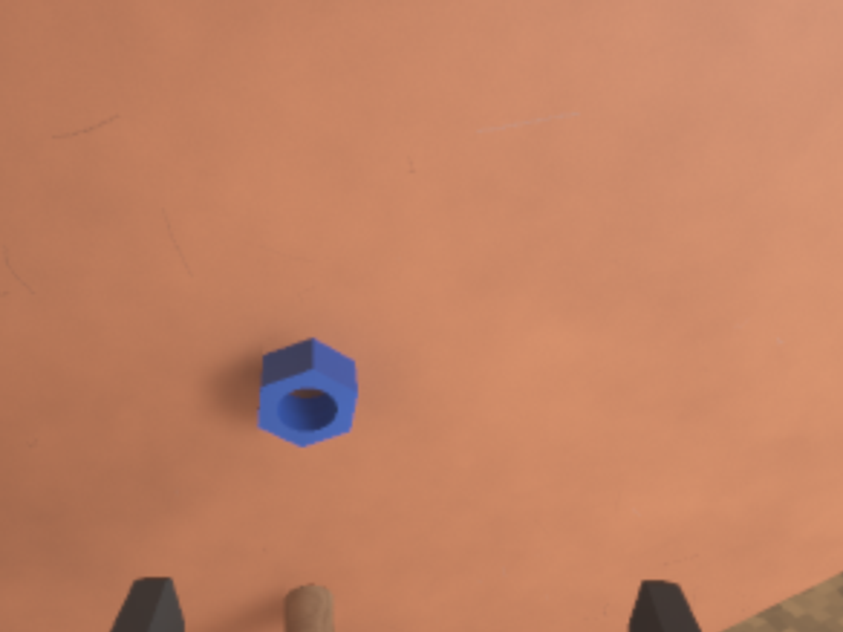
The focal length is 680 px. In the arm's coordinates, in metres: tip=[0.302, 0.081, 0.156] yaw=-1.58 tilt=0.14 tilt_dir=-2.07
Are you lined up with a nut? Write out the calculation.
Nut: at (316, 411)
Where the gripper would land: (370, 322)
Offset right in the picture ≈ -0.017 m
Offset up in the picture ≈ -0.026 m
Picture right, in the arm's axes = (cos(yaw), sin(yaw)) = (cos(-1.58), sin(-1.58)) = (-0.009, -1.000)
Picture up, in the arm's axes = (-sin(yaw), cos(yaw)) = (1.000, -0.009)
Move = offset right × picture right + offset up × picture up = -0.017 × (-0.009, -1.000) + (-0.026) × (1.000, -0.009) = (-0.026, 0.017) m
Target = tip + move = (0.302, 0.081) + (-0.026, 0.017) = (0.276, 0.098) m
Length of the move = √((-0.026)² + 0.017²) = 0.031 m
Lined up (within 0.02 m)? 0.031 ≥ 0.02, so no
